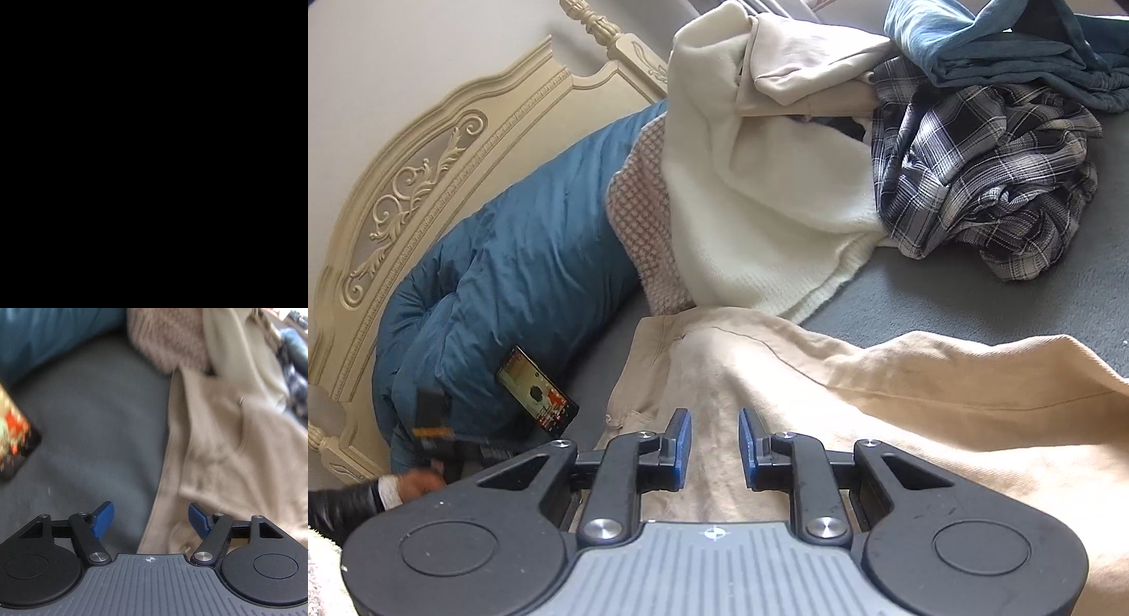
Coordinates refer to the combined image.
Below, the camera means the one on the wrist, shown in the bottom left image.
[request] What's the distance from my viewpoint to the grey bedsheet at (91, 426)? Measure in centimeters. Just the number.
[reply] 19.2
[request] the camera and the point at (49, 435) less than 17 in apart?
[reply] yep
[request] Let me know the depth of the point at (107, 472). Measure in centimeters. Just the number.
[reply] 17.6
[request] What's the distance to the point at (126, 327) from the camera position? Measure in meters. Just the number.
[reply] 0.256
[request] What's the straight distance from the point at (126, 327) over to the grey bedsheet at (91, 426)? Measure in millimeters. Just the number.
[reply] 219
